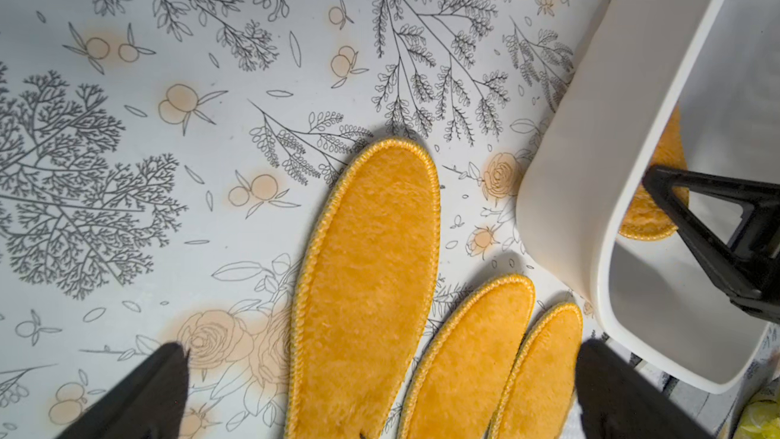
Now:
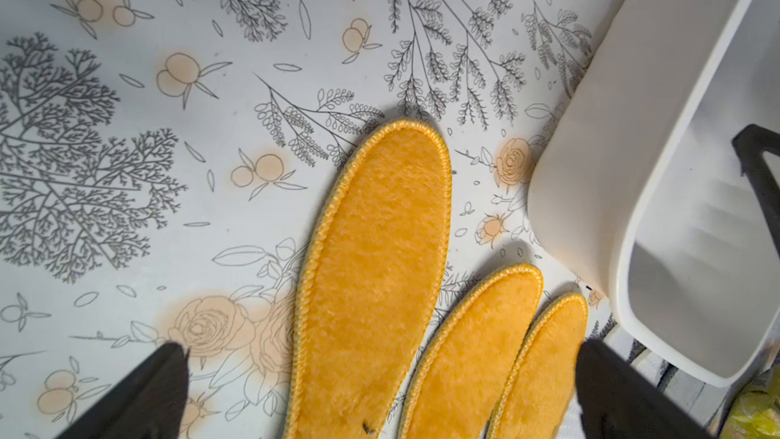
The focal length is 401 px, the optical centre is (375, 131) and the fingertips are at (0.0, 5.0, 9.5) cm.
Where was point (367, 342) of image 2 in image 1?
[362, 353]
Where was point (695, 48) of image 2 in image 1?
[664, 64]
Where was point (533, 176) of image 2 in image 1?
[520, 189]
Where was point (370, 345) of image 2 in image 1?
[365, 356]
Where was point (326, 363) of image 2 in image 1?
[322, 374]
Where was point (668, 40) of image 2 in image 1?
[641, 57]
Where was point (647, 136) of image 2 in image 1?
[622, 150]
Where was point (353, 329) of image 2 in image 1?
[348, 341]
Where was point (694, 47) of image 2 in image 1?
[663, 63]
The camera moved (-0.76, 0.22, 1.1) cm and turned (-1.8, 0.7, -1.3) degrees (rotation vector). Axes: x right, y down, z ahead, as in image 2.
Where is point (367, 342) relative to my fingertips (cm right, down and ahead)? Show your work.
Same point in image 1: (362, 353)
Lens distortion: small
Corrected for the turn = (362, 353) rotated by (1.8, -0.7, 1.3) degrees = (353, 337)
Disparity in x = 353 - 367 = -14 px
Pixels from centre = 353 - 375 = -22 px
Depth = (focal length · move right - pixels from centre · move ahead) / disparity = (401 · (-0.76) - (-22) · 1.1) / (-14) = (-304.76 - (-24.2)) / (-14) = -280.56 / (-14) = 20.0 cm
Right of the camera ≈ -0.4 cm
Down from the camera ≈ 9.9 cm
From the fingertips = (right, down, depth) - fingertips = (-0.4, 9.9, 20.0) - (0.0, 5.0, 9.5) = (-0.4, 4.9, 10.5) cm
Between the fingers? no
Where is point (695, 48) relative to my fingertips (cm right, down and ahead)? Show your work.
Same point in image 1: (664, 64)
Lens distortion: small
Corrected for the turn = (664, 64) rotated by (1.8, -0.7, 1.3) degrees = (660, 58)
Disparity in x = 660 - 695 = -35 px
Pixels from centre = 660 - 375 = 285 px
Depth = (focal length · move right - pixels from centre · move ahead) / disparity = (401 · (-0.76) - 285 · 1.1) / (-35) = (-304.76 - 313.5) / (-35) = -618.26 / (-35) = 17.7 cm
Right of the camera ≈ 14.1 cm
Down from the camera ≈ -3.5 cm
From the fingertips = (right, down, depth) - fingertips = (14.1, -3.5, 17.7) - (0.0, 5.0, 9.5) = (14.1, -8.5, 8.2) cm
Between the fingers? no
